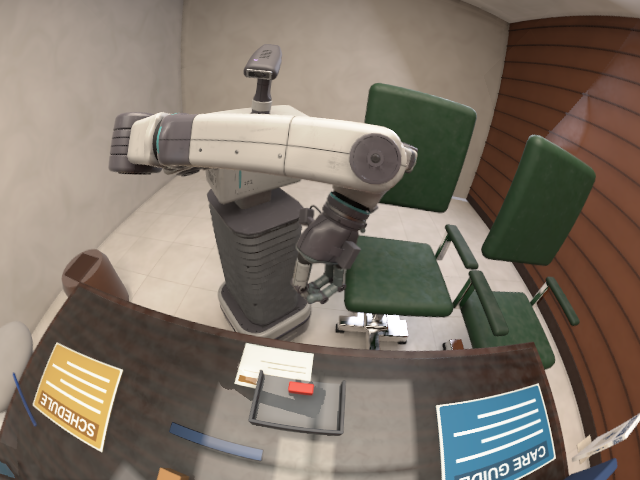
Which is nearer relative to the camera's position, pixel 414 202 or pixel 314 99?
pixel 414 202

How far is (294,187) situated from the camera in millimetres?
3041

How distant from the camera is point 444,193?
1.117 m

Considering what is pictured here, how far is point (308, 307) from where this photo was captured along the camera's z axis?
131.6 cm

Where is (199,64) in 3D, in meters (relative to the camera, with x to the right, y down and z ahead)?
(-1.687, -2.457, 2.468)

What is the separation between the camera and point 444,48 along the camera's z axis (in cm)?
212.1

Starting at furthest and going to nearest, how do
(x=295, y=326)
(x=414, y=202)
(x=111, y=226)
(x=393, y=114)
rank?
(x=111, y=226)
(x=295, y=326)
(x=414, y=202)
(x=393, y=114)

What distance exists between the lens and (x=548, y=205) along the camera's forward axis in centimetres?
69.7

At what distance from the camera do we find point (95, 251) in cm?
120.3

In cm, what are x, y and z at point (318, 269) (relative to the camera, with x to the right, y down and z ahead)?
(-1.2, 23.5, 191.6)

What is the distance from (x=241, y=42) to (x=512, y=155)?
3.747m

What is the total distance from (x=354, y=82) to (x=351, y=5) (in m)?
1.082

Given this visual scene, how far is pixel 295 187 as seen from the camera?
119.80 inches

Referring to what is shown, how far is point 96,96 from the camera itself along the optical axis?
1.323 metres

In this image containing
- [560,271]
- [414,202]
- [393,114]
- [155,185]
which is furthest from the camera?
[155,185]

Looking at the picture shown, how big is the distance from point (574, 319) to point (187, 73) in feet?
15.095

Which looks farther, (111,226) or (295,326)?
(111,226)

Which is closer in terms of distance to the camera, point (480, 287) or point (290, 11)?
point (480, 287)

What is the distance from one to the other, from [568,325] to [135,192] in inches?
186.23

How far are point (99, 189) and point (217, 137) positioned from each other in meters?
2.666

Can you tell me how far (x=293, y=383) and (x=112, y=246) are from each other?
2487mm

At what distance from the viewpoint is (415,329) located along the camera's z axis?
1.513 meters

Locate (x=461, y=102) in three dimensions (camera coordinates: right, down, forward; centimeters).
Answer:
(192.4, -187.0, 253.0)
